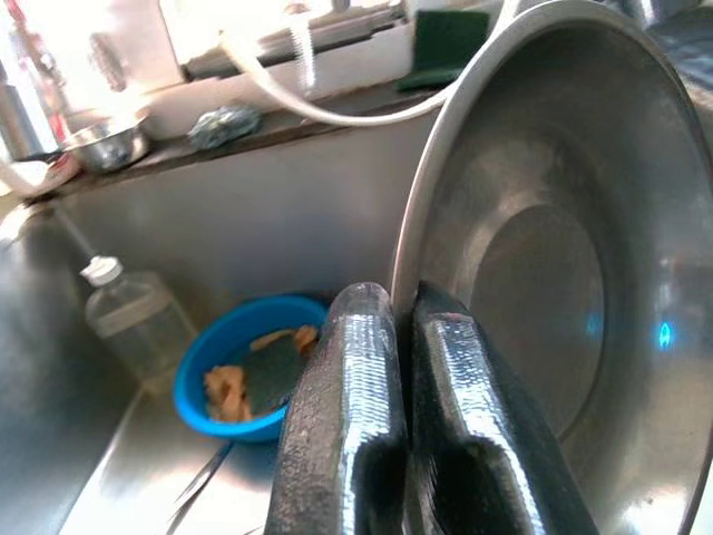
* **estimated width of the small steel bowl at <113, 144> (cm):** 6
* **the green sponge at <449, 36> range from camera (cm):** 37
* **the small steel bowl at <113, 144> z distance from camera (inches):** 15
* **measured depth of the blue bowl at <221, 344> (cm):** 46
